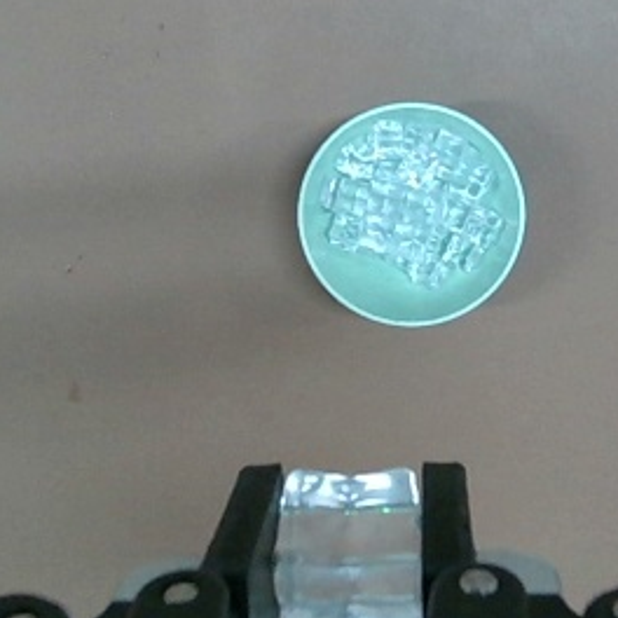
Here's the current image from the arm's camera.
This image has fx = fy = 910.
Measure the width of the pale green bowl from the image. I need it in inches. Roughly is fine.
5 inches.
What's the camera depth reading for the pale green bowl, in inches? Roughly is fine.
22 inches.
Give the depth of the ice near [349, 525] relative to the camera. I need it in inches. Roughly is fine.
6 inches.
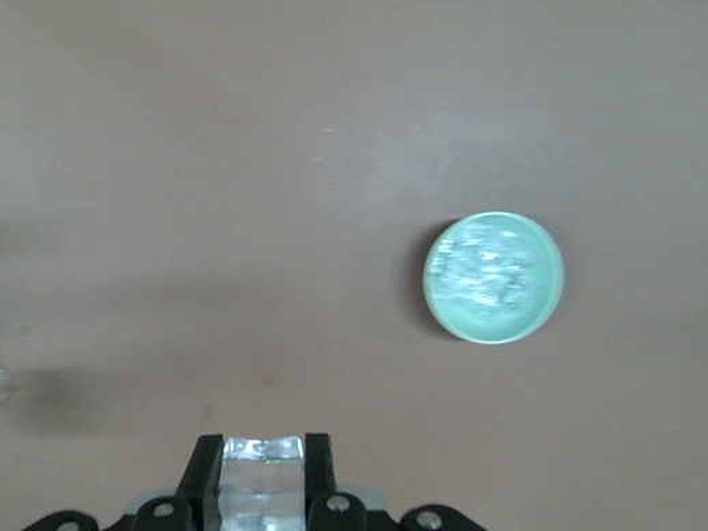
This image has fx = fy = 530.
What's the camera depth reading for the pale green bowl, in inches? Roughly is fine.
22 inches.
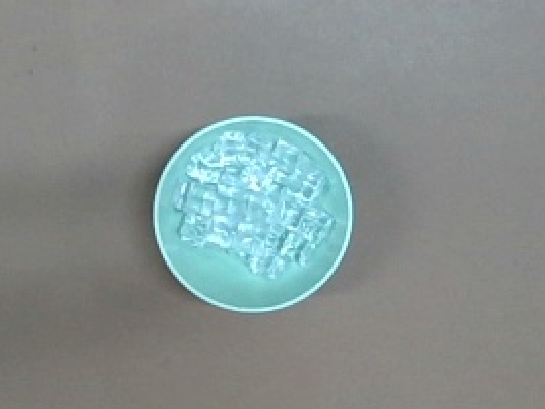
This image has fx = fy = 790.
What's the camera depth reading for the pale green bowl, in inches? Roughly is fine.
22 inches.
